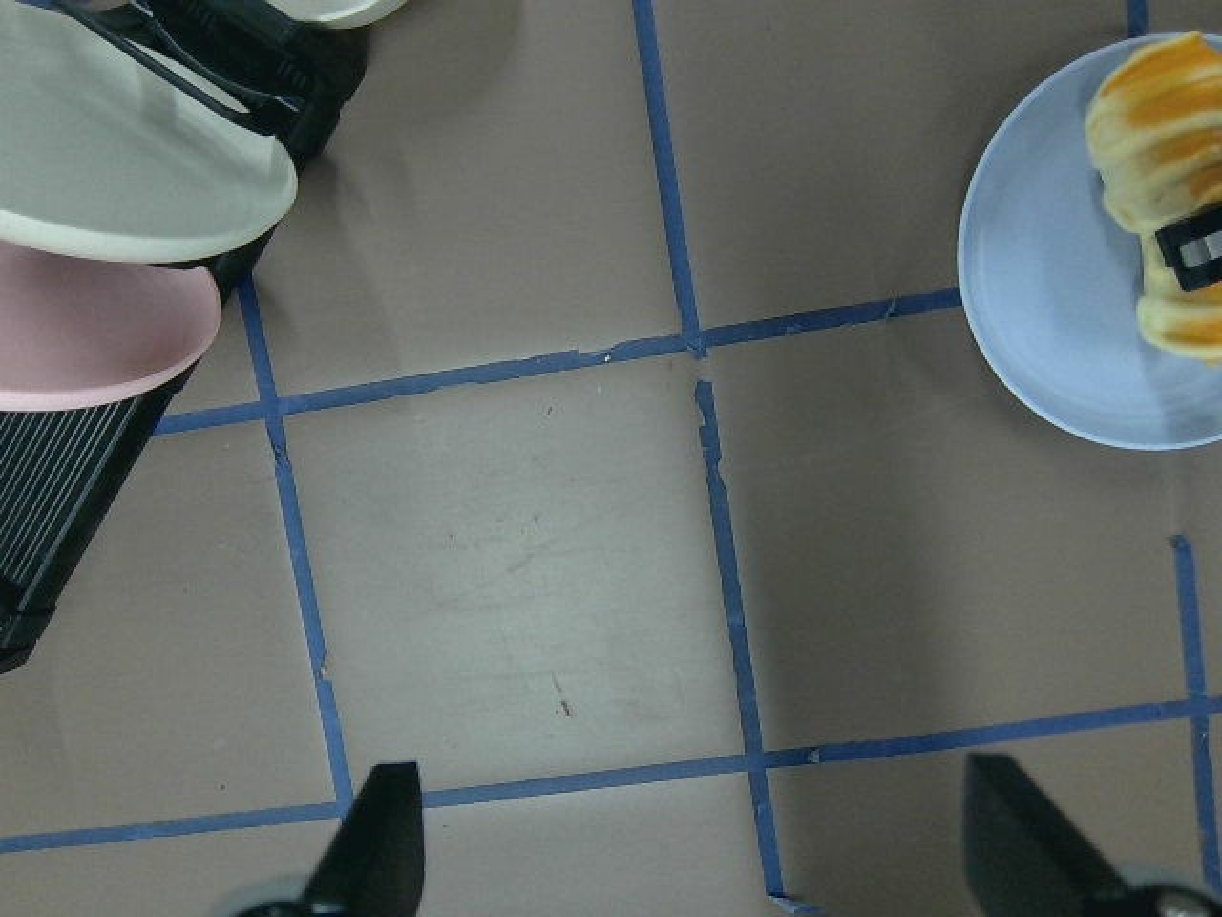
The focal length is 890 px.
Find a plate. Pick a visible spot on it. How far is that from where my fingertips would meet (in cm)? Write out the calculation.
Where the fingertips would meet: pixel (684, 779), depth ~ 16.0 cm
Plate: pixel (1051, 268), depth ~ 45.4 cm
Ahead = object depth - fingertip depth = 45.4 - 16.0 = 29.4 cm
Right of the fingertips ~ 21.1 cm
Down from the fingertips ~ -15.7 cm
Distance = sqrt(ahead**2 + right**2 + down**2) = sqrt(29.4**2 + 21.1**2 + (-15.7)**2) = 39.4 cm
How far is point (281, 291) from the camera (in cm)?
48.6
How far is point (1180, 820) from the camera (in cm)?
48.5
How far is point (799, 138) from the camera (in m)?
0.459
